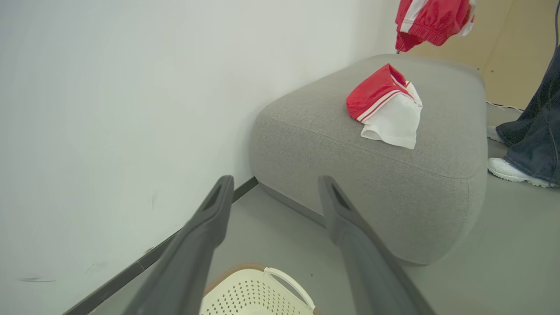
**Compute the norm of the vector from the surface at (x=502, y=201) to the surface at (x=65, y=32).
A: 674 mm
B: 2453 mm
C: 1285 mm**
C

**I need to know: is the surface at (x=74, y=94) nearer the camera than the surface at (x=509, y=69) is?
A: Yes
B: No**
A

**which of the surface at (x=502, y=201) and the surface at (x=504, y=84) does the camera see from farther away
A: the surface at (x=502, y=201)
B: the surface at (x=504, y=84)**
B

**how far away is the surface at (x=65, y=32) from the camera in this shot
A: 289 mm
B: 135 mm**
A

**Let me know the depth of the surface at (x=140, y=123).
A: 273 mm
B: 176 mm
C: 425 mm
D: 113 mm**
C

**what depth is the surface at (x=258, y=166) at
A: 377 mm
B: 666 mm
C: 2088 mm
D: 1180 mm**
B

